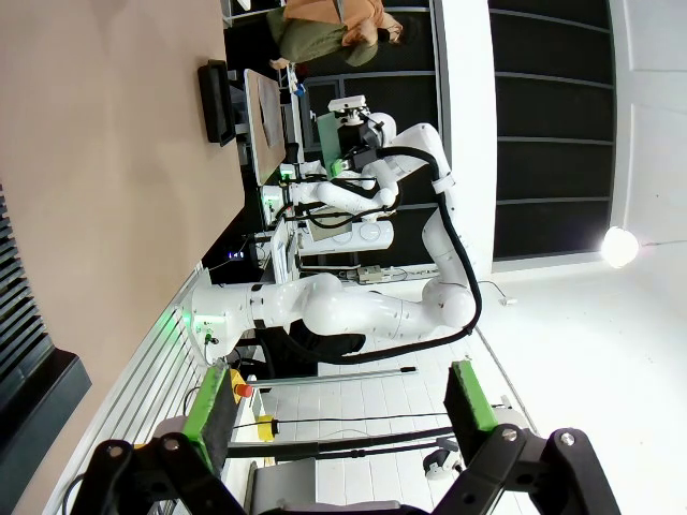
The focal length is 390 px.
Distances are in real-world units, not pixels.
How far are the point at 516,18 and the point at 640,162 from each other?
254.0cm

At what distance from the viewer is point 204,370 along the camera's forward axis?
0.939 metres

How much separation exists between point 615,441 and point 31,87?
3623 mm

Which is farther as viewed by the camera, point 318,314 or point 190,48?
point 318,314

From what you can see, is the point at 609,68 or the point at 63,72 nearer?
the point at 63,72

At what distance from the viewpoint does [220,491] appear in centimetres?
8.2

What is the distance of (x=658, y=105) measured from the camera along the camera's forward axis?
3.466m

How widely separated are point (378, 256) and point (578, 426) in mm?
3386

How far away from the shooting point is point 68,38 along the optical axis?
0.274 meters

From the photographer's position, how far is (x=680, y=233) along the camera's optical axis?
352.3 cm

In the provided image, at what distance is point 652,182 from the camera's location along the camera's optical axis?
3930mm

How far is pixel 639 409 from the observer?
100.80 inches

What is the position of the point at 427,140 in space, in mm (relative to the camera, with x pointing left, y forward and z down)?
(-202, 882, -294)

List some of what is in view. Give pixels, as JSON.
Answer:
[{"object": "PCB", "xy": [327, 131]}]

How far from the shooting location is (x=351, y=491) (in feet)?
8.147

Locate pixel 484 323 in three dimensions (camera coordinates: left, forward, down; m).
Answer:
(-1.600, 4.176, 0.681)

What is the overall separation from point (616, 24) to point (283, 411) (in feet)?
21.020

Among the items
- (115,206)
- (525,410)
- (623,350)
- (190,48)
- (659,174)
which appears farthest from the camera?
(659,174)
